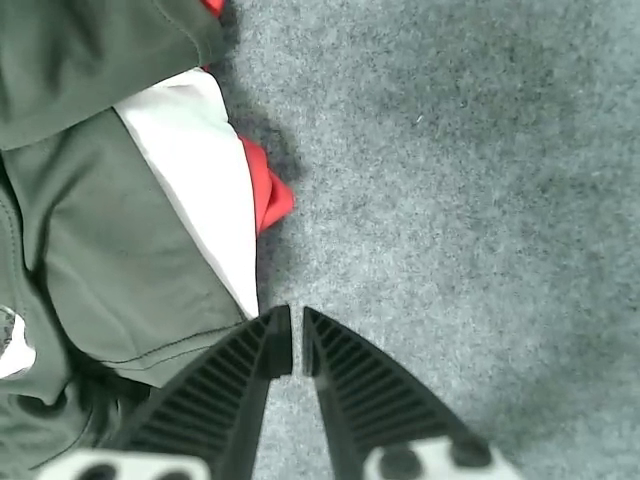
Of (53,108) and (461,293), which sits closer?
(53,108)

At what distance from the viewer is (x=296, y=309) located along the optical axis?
0.207 meters

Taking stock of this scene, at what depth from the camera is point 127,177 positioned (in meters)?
0.155

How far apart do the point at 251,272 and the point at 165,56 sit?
81 millimetres

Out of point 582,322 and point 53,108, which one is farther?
point 582,322

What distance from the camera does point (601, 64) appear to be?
0.583 feet

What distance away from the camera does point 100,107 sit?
0.487 ft

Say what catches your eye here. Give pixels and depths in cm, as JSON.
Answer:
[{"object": "red shirt", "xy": [267, 195], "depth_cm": 16.9}, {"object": "white shirt", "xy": [200, 170], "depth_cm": 15.9}, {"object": "dark green shirt", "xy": [100, 231], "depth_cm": 15.9}]

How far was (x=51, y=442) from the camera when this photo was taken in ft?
0.567

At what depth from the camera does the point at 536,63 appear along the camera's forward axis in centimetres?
17.6

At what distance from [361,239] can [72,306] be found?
4.56 inches

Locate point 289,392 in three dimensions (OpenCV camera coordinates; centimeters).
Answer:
(-1.1, 7.6, 22.1)

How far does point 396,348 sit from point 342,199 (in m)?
0.076

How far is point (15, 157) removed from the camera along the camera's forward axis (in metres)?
0.153

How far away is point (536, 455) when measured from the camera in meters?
0.229

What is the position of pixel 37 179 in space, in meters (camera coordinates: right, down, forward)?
(-0.093, -0.019, 0.155)

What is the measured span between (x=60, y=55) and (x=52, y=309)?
8.9cm
